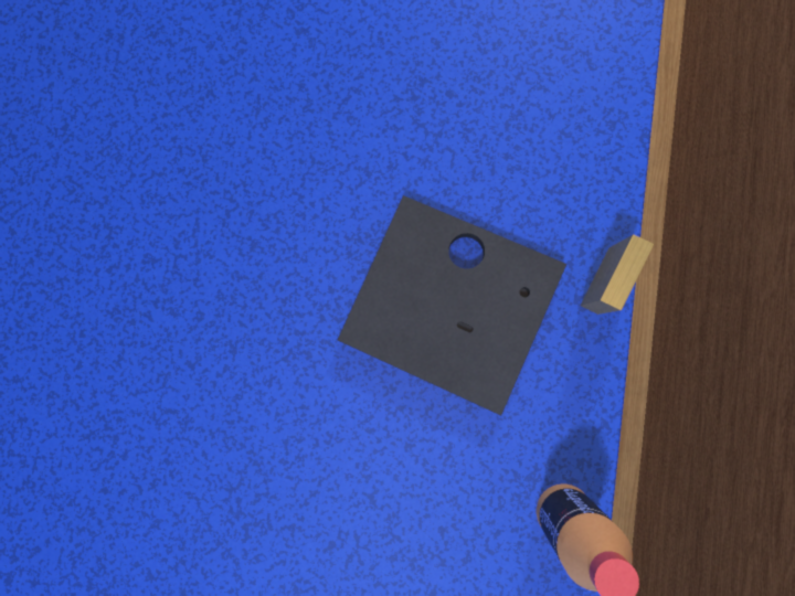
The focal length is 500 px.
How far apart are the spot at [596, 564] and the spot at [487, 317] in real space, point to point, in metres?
0.225 meters
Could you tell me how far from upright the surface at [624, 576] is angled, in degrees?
90 degrees
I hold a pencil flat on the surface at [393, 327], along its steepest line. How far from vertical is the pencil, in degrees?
90 degrees
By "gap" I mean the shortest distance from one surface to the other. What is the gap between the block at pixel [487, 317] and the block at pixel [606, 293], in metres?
0.032 meters
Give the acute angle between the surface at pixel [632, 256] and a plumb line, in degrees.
90 degrees
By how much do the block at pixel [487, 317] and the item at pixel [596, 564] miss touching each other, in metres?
0.086 meters
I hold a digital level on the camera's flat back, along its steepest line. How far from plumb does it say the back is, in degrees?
83 degrees
